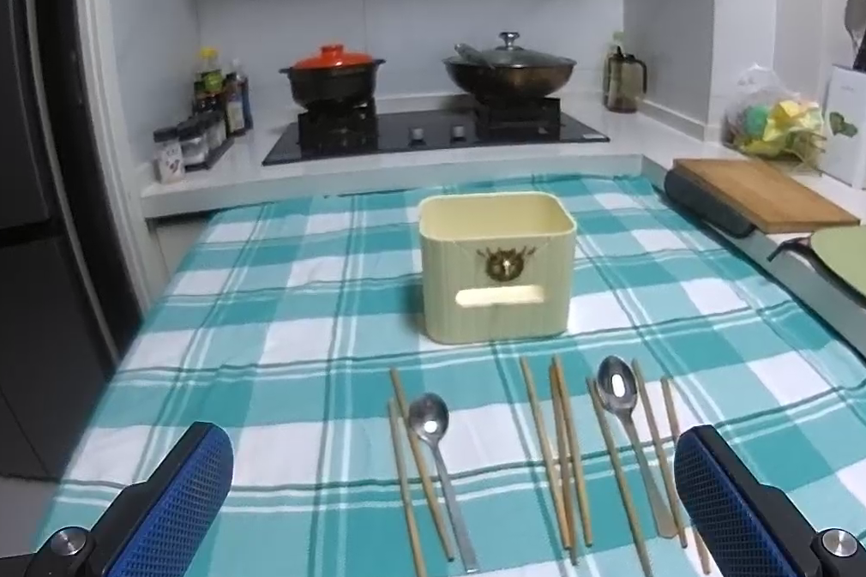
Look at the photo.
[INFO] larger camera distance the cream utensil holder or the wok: the wok
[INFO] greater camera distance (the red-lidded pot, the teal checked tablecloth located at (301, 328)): the red-lidded pot
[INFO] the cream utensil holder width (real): 15.6cm
